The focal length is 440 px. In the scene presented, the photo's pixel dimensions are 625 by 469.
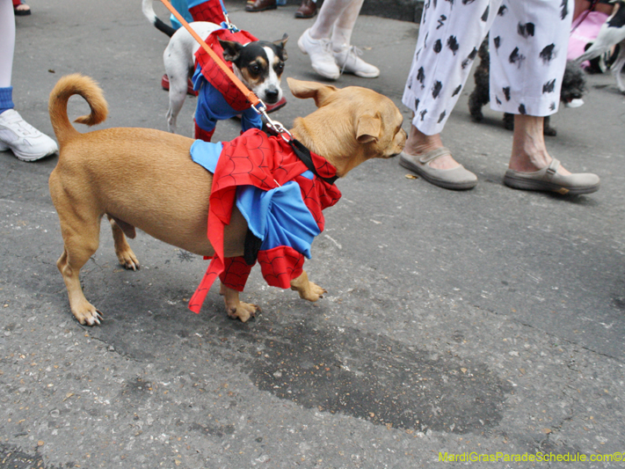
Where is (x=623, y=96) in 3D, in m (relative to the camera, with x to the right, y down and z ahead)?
(3.89, -1.73, 5.65)

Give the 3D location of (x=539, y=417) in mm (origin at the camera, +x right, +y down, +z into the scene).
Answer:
(879, 709, 1744)

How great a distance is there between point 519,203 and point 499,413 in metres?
1.98

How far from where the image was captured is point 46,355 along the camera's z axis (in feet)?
5.80

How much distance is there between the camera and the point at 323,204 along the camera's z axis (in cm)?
194

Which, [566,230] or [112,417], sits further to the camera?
[566,230]

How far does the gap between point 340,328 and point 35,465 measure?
49.7 inches

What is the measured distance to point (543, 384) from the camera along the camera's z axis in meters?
1.89

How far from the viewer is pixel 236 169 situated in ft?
5.35

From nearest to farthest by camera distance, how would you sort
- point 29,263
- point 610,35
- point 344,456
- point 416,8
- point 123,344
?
point 344,456
point 123,344
point 29,263
point 610,35
point 416,8

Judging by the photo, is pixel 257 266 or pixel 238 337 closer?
pixel 238 337

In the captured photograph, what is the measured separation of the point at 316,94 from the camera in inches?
81.8

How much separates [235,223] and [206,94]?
4.54 ft

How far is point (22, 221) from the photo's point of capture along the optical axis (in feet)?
8.27

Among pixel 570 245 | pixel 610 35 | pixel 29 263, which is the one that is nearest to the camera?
pixel 29 263

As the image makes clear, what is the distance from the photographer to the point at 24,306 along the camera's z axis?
1.98 metres

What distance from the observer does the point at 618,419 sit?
176 centimetres

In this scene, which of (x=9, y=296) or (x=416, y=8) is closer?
(x=9, y=296)

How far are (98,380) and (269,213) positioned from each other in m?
0.92

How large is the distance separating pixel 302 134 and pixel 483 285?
134cm

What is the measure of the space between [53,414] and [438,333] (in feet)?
5.30

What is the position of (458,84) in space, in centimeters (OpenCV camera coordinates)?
(103, -107, 317)

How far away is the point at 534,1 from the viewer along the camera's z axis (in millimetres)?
2908
